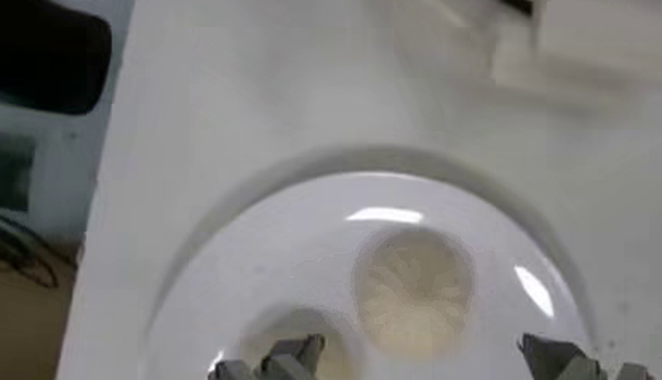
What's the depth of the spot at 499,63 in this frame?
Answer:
260 mm
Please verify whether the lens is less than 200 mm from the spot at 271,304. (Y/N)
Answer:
N
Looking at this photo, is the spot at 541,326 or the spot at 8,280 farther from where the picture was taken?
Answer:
The spot at 8,280
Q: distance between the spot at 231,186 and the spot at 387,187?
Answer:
114 mm
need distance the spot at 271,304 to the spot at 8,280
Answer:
914 mm
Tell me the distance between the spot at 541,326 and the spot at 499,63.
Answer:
205 mm
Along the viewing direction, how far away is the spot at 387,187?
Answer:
364 mm
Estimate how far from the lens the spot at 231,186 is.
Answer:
390 mm
